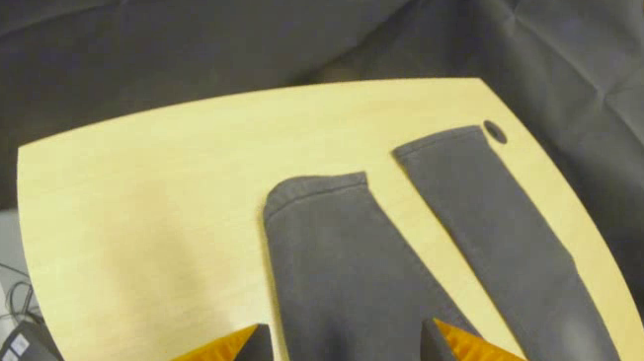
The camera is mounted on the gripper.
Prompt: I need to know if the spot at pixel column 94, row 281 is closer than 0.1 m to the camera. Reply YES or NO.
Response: NO

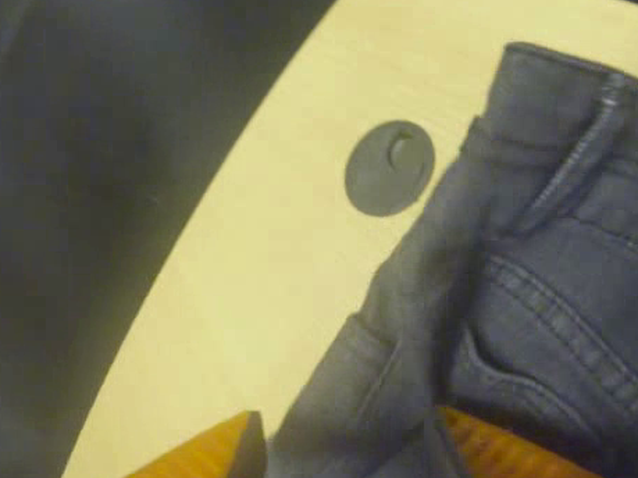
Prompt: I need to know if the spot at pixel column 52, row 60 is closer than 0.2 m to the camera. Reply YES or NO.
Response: NO

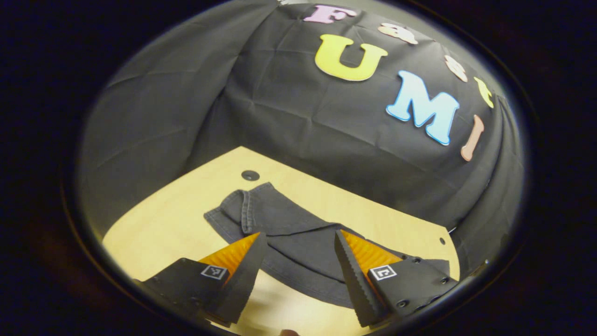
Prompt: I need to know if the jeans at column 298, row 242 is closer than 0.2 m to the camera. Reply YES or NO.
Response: NO

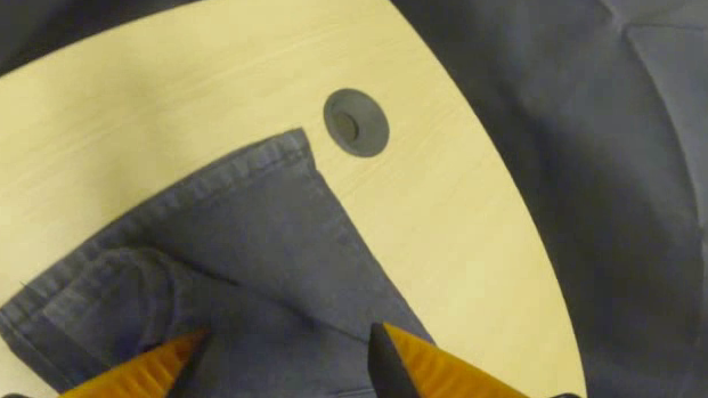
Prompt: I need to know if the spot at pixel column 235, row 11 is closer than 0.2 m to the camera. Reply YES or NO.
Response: NO

